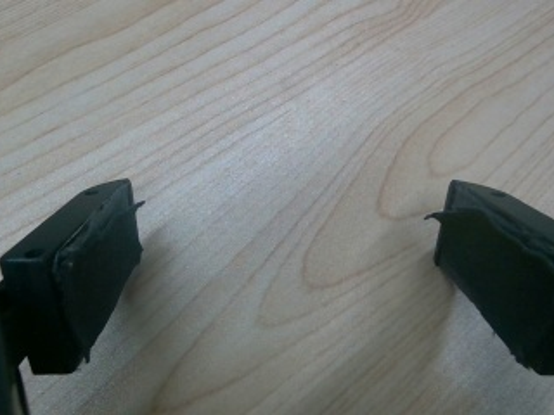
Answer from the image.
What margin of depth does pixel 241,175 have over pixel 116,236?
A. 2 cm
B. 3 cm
B
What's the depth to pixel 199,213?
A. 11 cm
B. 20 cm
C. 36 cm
A
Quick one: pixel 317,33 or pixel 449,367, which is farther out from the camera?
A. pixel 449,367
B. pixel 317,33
B
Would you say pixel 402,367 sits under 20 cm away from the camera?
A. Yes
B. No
A
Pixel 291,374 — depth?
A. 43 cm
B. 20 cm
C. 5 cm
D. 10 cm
D
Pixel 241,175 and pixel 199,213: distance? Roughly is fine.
2 cm
